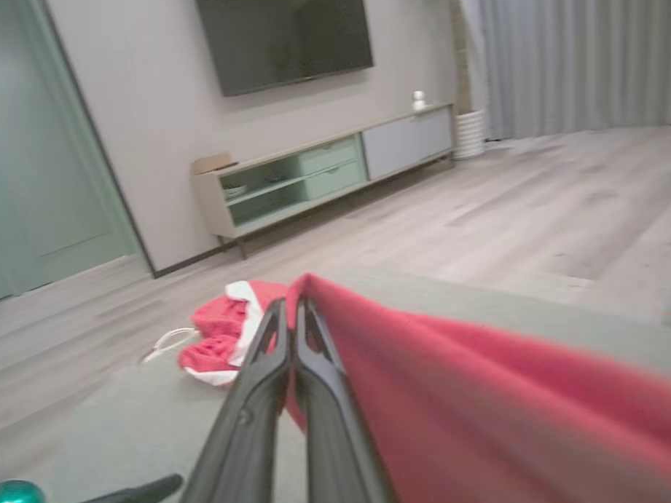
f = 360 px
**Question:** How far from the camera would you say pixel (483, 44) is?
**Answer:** approx. 11.7 ft

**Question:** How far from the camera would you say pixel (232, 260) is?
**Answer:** approx. 6.6 ft

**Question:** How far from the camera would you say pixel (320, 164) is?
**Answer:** approx. 7.3 ft

